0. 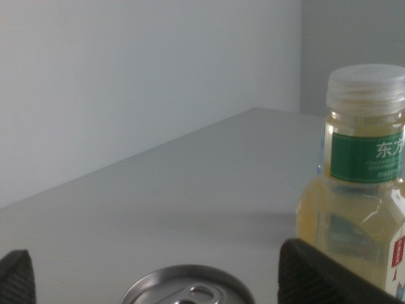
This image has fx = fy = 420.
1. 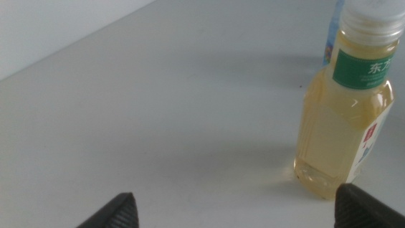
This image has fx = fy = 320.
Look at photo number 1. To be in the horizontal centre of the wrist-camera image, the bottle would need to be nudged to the left.
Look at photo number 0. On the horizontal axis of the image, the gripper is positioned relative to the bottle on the left.
